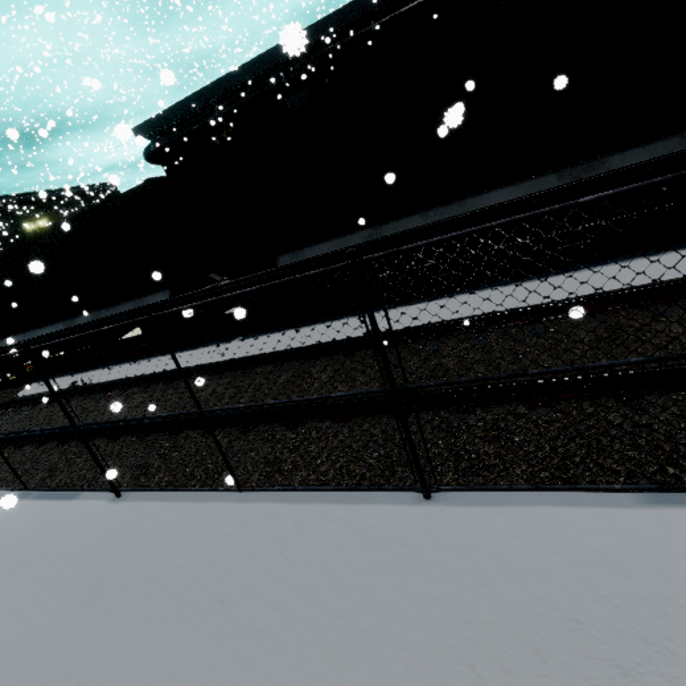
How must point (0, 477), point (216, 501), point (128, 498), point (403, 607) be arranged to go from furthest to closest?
point (0, 477) > point (128, 498) > point (216, 501) > point (403, 607)

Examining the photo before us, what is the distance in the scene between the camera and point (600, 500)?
3080mm

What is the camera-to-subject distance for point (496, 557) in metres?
3.04

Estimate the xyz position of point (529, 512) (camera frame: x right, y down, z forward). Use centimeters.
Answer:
(141, 129, 318)

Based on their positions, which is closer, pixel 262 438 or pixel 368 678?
pixel 368 678

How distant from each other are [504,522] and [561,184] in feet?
18.7

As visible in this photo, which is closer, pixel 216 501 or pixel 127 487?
pixel 216 501

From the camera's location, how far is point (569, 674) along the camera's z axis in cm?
237

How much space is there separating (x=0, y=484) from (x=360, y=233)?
25.4 ft

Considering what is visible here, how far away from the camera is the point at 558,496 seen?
10.6ft

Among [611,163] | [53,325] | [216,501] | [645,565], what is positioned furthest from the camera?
[53,325]

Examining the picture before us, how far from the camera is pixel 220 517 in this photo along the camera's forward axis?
14.5ft

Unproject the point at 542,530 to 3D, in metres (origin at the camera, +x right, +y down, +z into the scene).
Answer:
(1.43, 1.36, 3.01)

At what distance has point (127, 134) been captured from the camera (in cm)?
437

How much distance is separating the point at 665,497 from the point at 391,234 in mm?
6108

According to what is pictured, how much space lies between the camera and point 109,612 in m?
4.05

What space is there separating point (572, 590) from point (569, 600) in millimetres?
71

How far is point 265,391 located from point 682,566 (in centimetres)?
546

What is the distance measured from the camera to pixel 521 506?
325 cm

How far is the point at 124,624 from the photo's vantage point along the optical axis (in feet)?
12.6

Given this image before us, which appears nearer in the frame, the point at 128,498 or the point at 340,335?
the point at 128,498

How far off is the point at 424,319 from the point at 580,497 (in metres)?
4.84

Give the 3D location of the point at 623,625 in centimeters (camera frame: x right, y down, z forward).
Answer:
(159, 162, 236)
